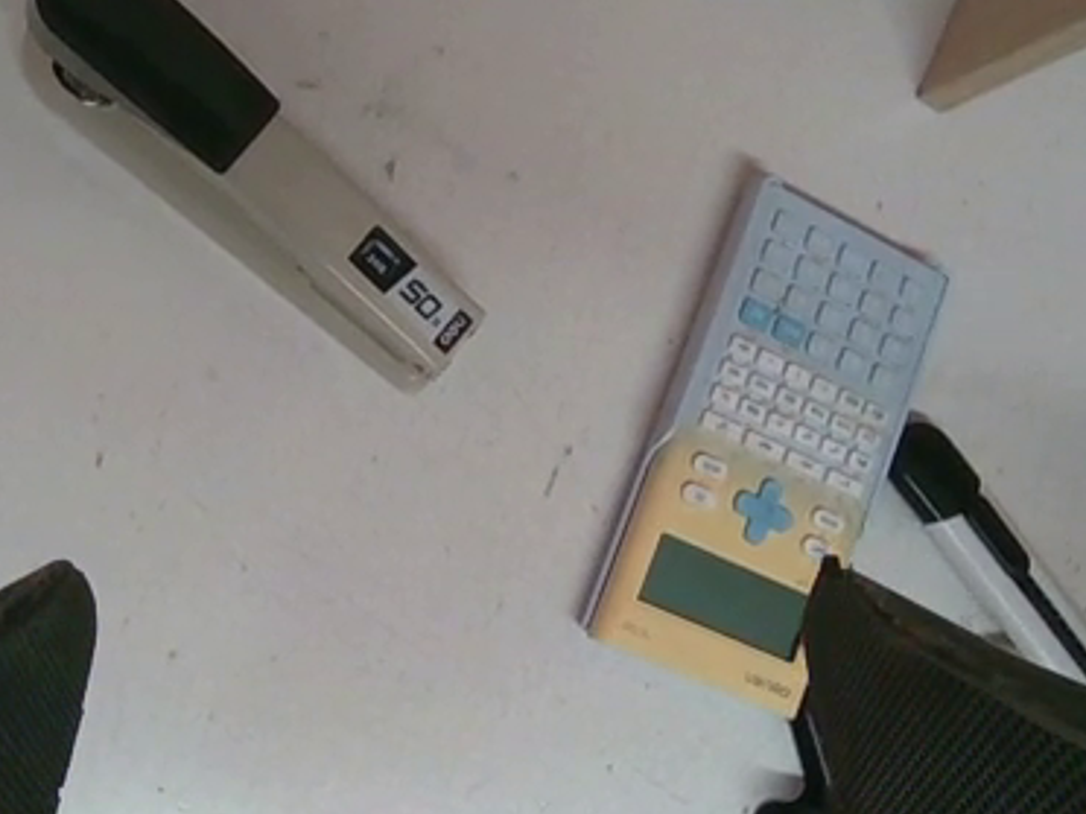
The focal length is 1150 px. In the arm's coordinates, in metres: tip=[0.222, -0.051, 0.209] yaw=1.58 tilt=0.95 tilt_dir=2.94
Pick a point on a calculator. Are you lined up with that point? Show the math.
Calculator: at (780, 424)
Where the gripper would land if it went straight down: (263, 541)
Error right in the picture ≈ 0.163 m
Error up in the picture ≈ 0.036 m
Picture right, in the arm's axes = (cos(yaw), sin(yaw)) = (cos(1.58), sin(1.58)) = (-0.009, 1.000)
Picture up, in the arm's axes = (-sin(yaw), cos(yaw)) = (-1.000, -0.009)
Move = error right × picture right + error up × picture up = 0.163 × (-0.009, 1.000) + 0.036 × (-1.000, -0.009) = (-0.037, 0.163) m
New position = tip + move = (0.222, -0.051) + (-0.037, 0.163) = (0.185, 0.112) m
Distance to move = √((-0.037)² + 0.163²) = 0.167 m
Lined up (within 0.02 m)? 0.167 ≥ 0.02, so no
